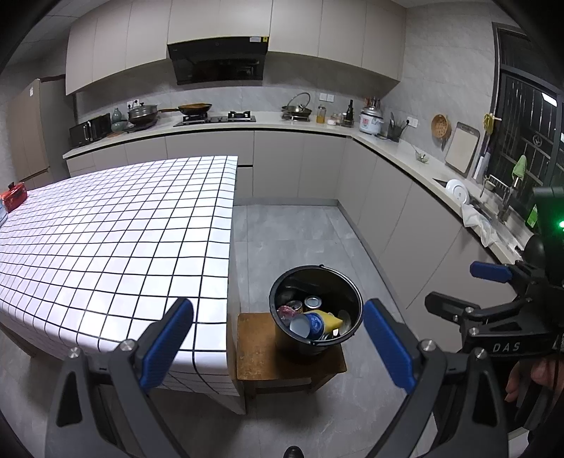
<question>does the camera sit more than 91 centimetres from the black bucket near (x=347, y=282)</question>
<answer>no</answer>
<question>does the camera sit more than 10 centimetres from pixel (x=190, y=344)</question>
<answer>yes</answer>
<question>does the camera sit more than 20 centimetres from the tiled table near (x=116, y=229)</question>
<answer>yes</answer>
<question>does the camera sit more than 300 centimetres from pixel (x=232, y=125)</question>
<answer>no</answer>
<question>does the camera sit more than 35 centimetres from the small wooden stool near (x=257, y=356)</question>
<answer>yes</answer>
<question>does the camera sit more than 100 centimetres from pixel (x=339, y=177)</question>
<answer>yes</answer>
